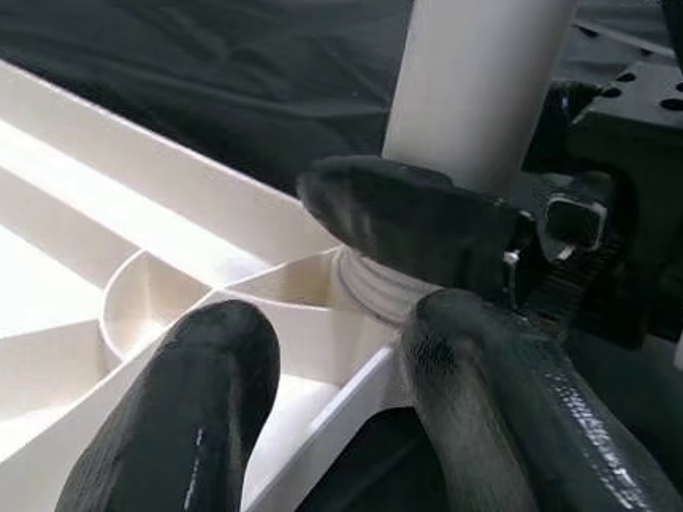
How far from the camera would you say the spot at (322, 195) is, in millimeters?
166
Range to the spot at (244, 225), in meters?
0.243
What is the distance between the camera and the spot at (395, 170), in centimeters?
15.5
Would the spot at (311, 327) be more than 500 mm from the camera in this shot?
no
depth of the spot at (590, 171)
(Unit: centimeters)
13.5
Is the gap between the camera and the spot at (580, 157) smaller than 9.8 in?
yes
